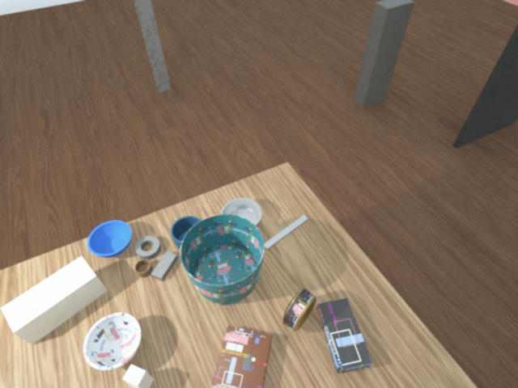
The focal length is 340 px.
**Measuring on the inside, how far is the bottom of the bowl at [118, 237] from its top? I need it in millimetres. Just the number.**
41

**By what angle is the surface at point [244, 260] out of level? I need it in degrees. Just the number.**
1

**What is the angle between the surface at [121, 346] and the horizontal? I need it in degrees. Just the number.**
0

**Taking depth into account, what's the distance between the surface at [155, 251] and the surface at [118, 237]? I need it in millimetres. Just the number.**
123

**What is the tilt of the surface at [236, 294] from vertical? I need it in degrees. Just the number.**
7

